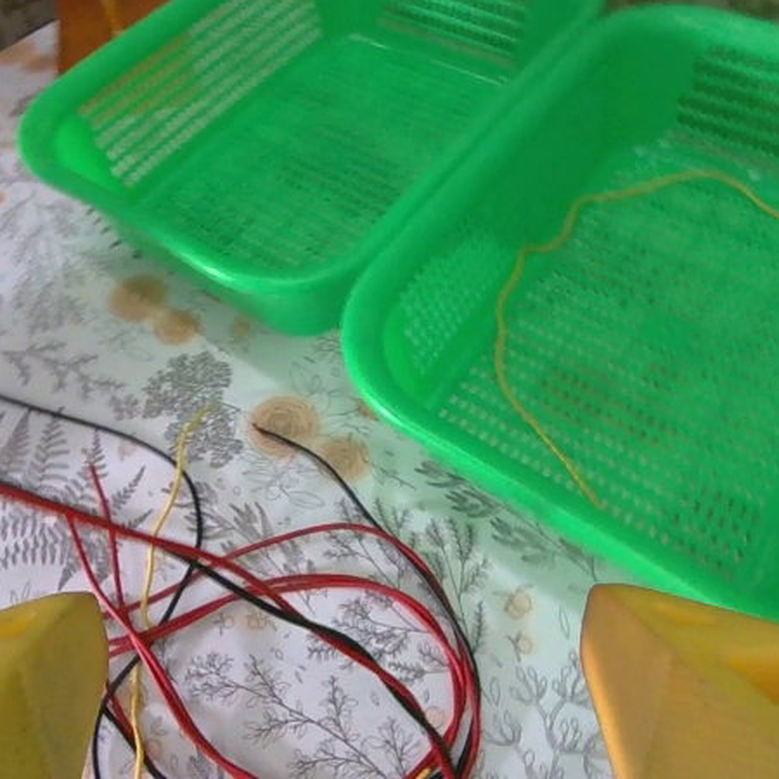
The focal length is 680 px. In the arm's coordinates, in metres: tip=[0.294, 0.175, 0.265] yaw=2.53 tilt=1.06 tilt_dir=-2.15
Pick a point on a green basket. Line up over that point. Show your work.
Green basket: pixel (686, 354)
Spot straight below the gripper: (376, 774)
Offset right in the picture ≈ 0.197 m
Offset up in the picture ≈ 0.210 m
Picture right, in the arm's axes = (cos(yaw), sin(yaw)) = (cos(2.53), sin(2.53)) = (-0.819, 0.574)
Picture up, in the arm's axes = (-sin(yaw), cos(yaw)) = (-0.574, -0.819)
Move = offset right × picture right + offset up × picture up = 0.197 × (-0.819, 0.574) + 0.210 × (-0.574, -0.819) = (-0.282, -0.059) m
New position = tip + move = (0.294, 0.175) + (-0.282, -0.059) = (0.012, 0.116) m
Length of the move = √((-0.282)² + (-0.059)²) = 0.288 m
Lined up before the move (within 0.02 m)? 0.288 ≥ 0.02, so no
